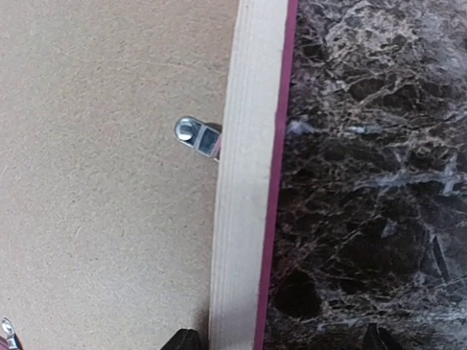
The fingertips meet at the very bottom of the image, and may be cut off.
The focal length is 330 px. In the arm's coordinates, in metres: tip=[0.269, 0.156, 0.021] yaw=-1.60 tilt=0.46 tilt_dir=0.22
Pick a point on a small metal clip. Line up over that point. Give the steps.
Small metal clip: pixel (12, 340)
Spot straight below the gripper: (285, 329)
Gap right in the image: about -0.131 m
Gap up in the image: about -0.026 m
Image right, in the arm's axes = (cos(yaw), sin(yaw)) = (cos(-1.60), sin(-1.60)) = (-0.029, -1.000)
Image up, in the arm's axes = (-sin(yaw), cos(yaw)) = (1.000, -0.029)
Move = gap right * image right + gap up * image up = -0.131 * (-0.029, -1.000) + (-0.026) * (1.000, -0.029) = (-0.022, 0.132) m
Target = tip + move = (0.269, 0.156) + (-0.022, 0.132) = (0.247, 0.288) m
Distance to move = sqrt((-0.022)^2 + 0.132^2) = 0.134 m
Lined up before moving (within 0.02 m)? 0.134 >= 0.02, so no
